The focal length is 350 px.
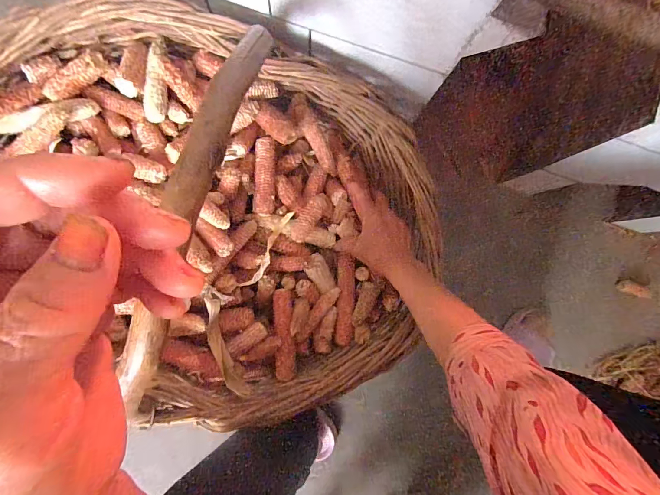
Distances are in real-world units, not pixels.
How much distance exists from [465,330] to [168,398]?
13.10 inches

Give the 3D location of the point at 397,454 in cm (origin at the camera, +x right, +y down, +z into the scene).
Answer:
(12.6, 38.7, 65.0)

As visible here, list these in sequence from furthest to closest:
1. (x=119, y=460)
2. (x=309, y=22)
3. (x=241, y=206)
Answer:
(x=241, y=206)
(x=309, y=22)
(x=119, y=460)

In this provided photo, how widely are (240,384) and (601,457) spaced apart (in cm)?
37.5

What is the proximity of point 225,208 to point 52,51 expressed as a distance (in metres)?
0.259

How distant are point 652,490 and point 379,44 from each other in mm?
448

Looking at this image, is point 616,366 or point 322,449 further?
point 616,366

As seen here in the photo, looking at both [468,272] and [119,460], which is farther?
[468,272]

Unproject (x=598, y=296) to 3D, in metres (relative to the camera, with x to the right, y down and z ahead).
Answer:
(0.548, 0.100, 0.708)

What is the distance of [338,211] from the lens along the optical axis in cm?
51.7

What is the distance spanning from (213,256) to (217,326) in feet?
0.309

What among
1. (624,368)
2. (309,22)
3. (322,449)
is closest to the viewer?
(309,22)

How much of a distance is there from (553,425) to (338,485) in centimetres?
53.1

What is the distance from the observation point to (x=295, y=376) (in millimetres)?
494

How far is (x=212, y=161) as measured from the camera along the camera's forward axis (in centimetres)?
24.1

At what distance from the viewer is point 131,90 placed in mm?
421

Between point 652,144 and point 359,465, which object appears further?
point 359,465

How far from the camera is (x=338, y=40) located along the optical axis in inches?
16.41

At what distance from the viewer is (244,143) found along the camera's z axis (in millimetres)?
478

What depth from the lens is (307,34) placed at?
42.2cm

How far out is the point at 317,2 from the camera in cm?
37.0

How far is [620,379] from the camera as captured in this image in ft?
2.190

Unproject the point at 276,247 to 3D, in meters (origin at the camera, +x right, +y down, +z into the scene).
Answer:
(-0.078, 0.000, 0.507)
